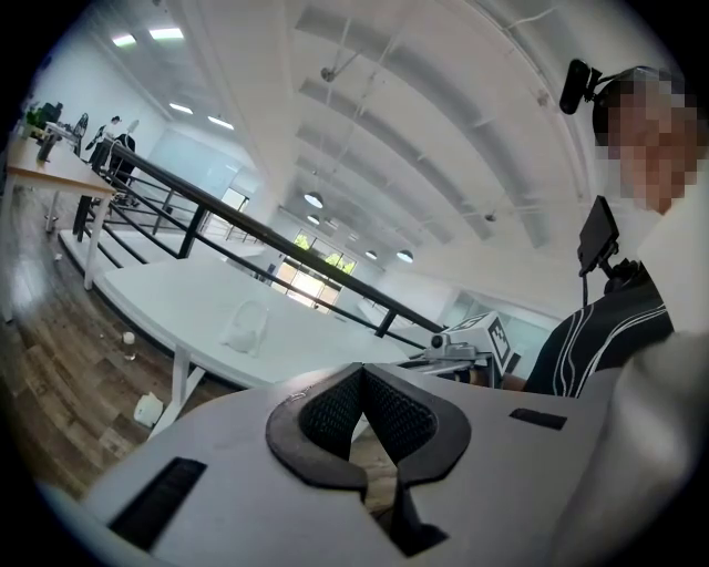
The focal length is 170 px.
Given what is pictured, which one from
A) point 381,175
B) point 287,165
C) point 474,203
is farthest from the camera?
point 287,165

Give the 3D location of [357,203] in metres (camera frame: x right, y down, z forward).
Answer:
(-0.004, -2.605, 5.139)

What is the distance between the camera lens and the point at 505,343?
171 millimetres

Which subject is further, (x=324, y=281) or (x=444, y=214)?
(x=324, y=281)

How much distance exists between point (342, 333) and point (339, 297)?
6400 mm

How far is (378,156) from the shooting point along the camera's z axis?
3.414 meters

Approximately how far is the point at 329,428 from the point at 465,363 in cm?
15.8

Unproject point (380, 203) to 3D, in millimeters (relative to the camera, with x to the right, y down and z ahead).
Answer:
(723, -2505, 4920)

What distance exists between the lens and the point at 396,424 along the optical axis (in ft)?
0.228

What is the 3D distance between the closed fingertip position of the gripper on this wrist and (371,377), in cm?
1.8

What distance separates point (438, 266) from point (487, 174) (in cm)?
333.0

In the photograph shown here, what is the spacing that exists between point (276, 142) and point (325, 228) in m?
3.798

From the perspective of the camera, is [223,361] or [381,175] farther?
[381,175]

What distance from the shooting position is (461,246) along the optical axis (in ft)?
15.333

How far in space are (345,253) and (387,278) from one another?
2.098 metres

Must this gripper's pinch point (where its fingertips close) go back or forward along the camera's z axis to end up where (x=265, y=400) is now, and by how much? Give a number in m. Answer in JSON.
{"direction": "back", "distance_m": 0.049}

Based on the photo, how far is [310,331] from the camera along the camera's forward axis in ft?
2.139

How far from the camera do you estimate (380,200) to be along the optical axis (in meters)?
4.825

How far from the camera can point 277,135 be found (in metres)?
2.996

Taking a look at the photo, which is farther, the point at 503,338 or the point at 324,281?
the point at 324,281

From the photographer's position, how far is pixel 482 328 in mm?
162

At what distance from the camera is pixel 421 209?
437.5cm

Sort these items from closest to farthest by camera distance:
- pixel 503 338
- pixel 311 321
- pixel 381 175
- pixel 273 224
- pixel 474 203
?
pixel 503 338, pixel 311 321, pixel 474 203, pixel 381 175, pixel 273 224

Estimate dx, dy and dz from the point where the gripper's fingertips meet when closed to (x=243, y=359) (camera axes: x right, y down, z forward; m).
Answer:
(-0.257, 0.114, 0.196)

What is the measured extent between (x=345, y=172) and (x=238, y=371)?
17.274ft

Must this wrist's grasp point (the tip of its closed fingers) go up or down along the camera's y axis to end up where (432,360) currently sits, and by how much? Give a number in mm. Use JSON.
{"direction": "down", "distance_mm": 51}

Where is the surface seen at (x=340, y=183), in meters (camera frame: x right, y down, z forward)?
(-0.525, -3.140, 4.788)
